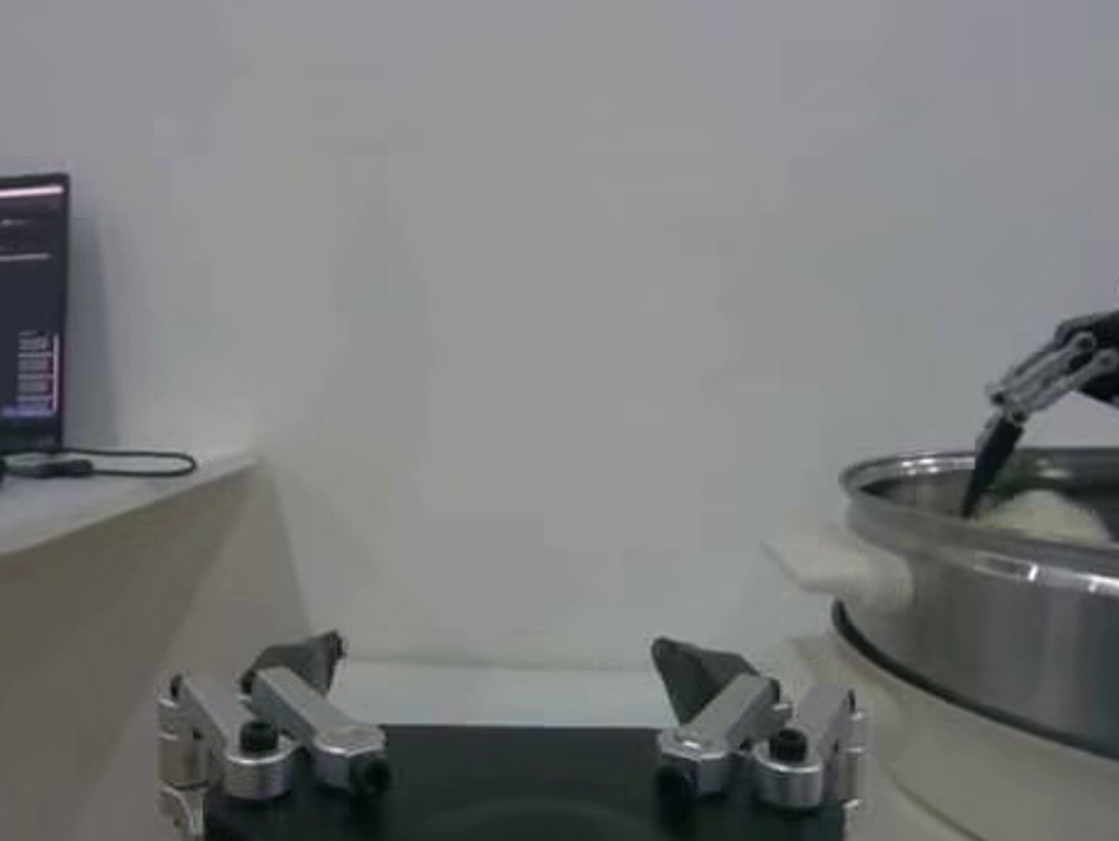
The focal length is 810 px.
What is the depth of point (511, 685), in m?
0.691
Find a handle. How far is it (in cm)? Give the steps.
Location: (834, 563)
Endpoints: (765, 542), (909, 582)
Apparent span = √((909 - 765)² + (582 - 542)²) = 149 px
Real span ≈ 7.1 cm
Depth = focal length × real span / apparent span = 810 × 7.1 / 149 = 38.6 cm
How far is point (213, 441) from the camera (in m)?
0.765
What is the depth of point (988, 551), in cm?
30.3
